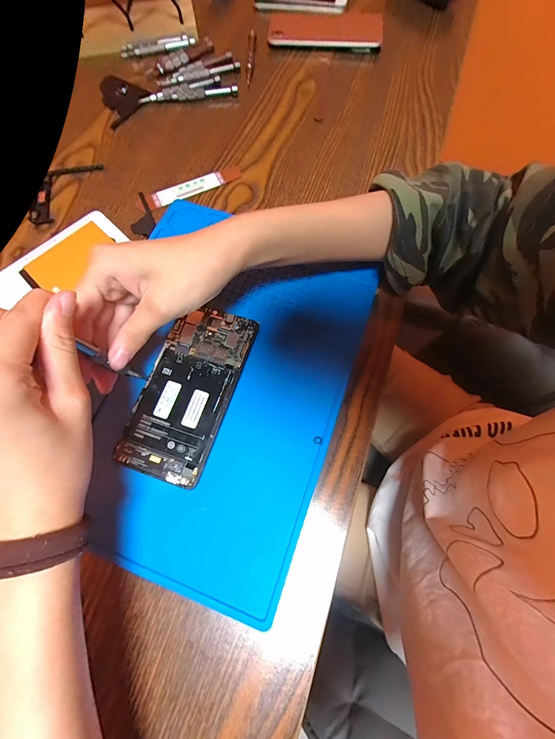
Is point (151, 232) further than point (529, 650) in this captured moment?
Yes

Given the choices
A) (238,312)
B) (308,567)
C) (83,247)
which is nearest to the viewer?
(308,567)

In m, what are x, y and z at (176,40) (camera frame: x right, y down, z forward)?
(-0.137, -0.446, 0.420)

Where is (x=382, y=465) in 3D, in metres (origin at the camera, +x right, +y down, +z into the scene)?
(0.200, 0.183, 0.592)

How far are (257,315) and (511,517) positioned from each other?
10.94 inches

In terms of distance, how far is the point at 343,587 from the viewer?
442 millimetres

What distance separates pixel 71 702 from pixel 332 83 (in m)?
0.61

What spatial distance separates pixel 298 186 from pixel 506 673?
0.44 metres

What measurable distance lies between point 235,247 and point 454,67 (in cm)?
45.2

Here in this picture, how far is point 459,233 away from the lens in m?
0.26

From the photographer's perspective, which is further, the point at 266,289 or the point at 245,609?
the point at 266,289

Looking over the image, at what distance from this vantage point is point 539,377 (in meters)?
0.50

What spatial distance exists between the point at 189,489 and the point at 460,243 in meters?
0.30

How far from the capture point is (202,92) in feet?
1.25

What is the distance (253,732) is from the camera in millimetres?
193

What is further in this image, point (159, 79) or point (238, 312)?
point (159, 79)

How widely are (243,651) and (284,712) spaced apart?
0.135ft

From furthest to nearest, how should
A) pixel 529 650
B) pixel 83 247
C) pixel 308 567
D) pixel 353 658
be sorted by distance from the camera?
pixel 353 658
pixel 83 247
pixel 308 567
pixel 529 650

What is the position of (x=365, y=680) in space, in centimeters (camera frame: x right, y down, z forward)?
(11.0, 38.8, 38.7)

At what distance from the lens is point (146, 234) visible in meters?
0.32

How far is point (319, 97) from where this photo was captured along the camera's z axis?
39.1 cm

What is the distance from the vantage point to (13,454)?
13.5 cm

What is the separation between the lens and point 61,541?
5.74 inches
